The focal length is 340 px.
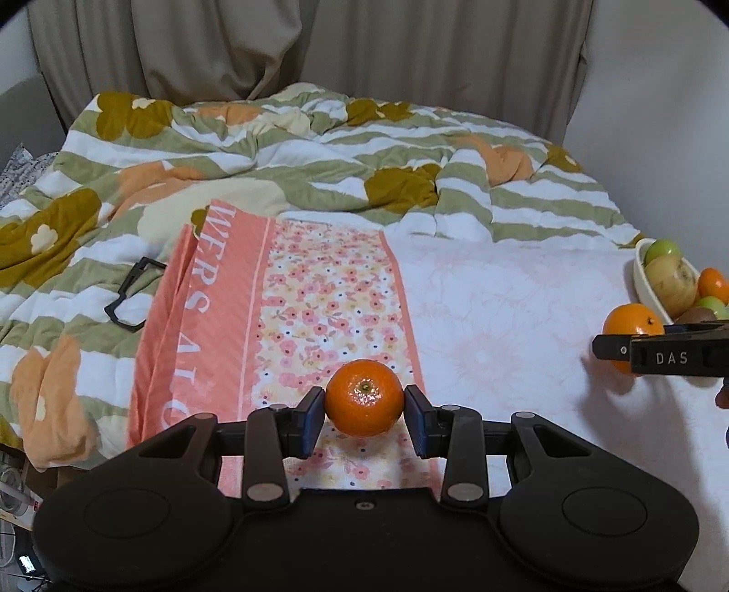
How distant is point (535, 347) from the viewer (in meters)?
0.243

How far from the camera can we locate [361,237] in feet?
1.069

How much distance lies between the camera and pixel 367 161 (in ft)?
2.420

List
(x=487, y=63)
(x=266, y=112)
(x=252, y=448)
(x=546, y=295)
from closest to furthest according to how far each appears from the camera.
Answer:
(x=252, y=448) → (x=546, y=295) → (x=266, y=112) → (x=487, y=63)

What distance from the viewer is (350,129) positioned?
0.850 metres

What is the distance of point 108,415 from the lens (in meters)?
0.356

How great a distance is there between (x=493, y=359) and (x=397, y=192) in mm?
497

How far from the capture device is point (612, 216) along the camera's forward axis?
73.0cm

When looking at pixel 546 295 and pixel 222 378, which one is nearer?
pixel 222 378

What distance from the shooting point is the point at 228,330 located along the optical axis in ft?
0.745

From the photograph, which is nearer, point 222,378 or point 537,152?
point 222,378

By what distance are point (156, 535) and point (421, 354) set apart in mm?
204

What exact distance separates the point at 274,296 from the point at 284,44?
1.030m

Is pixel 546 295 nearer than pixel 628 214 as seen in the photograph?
Yes

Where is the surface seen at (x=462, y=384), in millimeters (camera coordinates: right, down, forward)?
(65, 45, 220)

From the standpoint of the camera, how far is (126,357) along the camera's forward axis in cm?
39.7

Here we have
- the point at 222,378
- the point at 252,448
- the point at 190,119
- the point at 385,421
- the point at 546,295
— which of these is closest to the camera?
the point at 252,448

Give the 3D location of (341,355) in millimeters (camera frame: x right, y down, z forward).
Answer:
(-16, 25, 225)

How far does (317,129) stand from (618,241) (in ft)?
2.801

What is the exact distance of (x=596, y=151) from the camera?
95.4 centimetres

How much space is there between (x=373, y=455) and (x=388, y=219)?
1.654 ft

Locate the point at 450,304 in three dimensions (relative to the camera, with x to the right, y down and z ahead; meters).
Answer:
(0.066, -0.011, 0.261)

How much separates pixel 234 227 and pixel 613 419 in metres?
0.368
